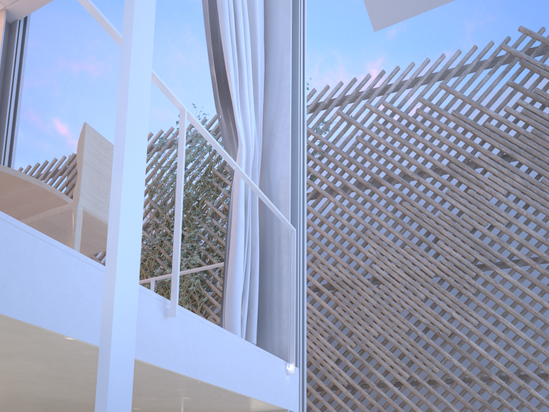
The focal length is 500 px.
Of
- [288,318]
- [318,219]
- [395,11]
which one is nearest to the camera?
[288,318]

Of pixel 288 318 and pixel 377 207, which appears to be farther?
pixel 377 207

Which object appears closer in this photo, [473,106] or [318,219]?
[473,106]

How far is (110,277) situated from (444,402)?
3239 millimetres

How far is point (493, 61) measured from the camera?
4.29 m

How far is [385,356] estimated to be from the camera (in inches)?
131

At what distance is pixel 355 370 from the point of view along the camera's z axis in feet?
10.9

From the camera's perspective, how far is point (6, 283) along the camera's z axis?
0.81m

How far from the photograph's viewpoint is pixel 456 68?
431 cm

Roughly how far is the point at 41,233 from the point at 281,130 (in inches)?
53.6

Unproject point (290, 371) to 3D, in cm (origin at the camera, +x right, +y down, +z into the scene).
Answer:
(5, 53, 164)

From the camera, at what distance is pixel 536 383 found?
3855 mm

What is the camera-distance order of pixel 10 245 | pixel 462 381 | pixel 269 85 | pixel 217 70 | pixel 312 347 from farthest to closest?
pixel 312 347 → pixel 462 381 → pixel 217 70 → pixel 269 85 → pixel 10 245

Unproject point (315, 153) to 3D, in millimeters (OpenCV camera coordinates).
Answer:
(324, -384, 4421)

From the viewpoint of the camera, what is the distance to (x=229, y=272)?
171 cm

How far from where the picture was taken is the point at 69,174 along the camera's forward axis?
17.7ft

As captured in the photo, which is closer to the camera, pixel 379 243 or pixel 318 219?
pixel 379 243

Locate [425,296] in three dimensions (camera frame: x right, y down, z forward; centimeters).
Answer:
(105, 59, 350)

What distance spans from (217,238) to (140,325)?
323 centimetres

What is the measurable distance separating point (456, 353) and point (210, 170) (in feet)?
8.73

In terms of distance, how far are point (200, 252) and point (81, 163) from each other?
3.00 m

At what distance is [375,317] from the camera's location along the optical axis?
137 inches

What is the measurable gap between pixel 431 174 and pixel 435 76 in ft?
2.75
